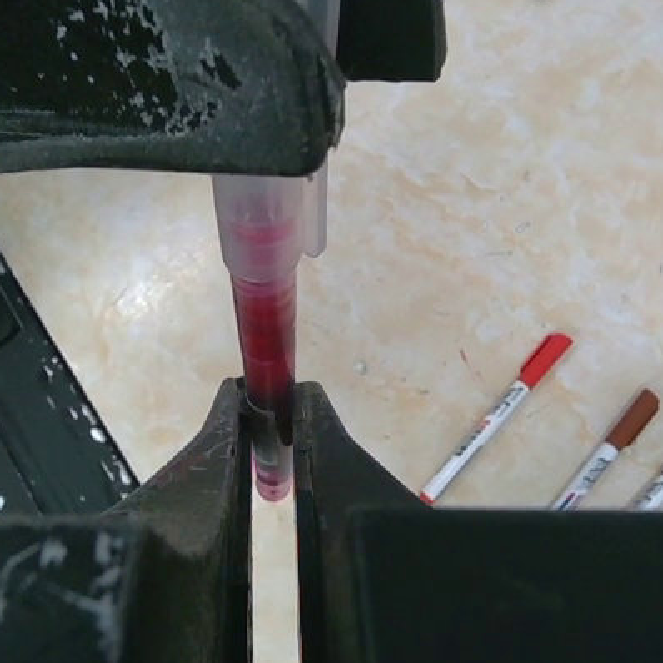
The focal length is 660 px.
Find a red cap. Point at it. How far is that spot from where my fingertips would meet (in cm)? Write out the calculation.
Where the fingertips would meet: pixel (283, 380), depth ≈ 14.9 cm
Red cap: pixel (557, 343), depth ≈ 41.1 cm
Forward = object depth − fingertip depth = 41.1 − 14.9 = 26.2 cm
Right of the fingertips ≈ 16.6 cm
Down from the fingertips ≈ 1.3 cm
Distance = √(forward² + right² + down²) = √(26.2² + 16.6² + 1.3²) = 31.0 cm
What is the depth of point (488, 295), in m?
0.434
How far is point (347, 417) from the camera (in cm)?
42.7
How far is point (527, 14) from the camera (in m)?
0.482
